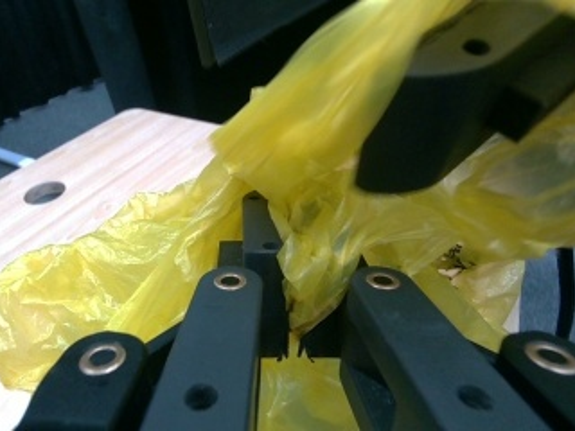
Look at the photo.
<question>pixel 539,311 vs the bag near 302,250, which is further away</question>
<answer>Pixel 539,311</answer>
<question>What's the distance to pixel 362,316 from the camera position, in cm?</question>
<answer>7.3 cm</answer>
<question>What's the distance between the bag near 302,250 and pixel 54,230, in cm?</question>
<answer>40.8 cm</answer>
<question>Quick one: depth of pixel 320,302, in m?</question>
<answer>0.087 m</answer>
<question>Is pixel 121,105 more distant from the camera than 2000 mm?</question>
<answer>No</answer>
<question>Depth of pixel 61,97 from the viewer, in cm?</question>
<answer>236.2 cm</answer>
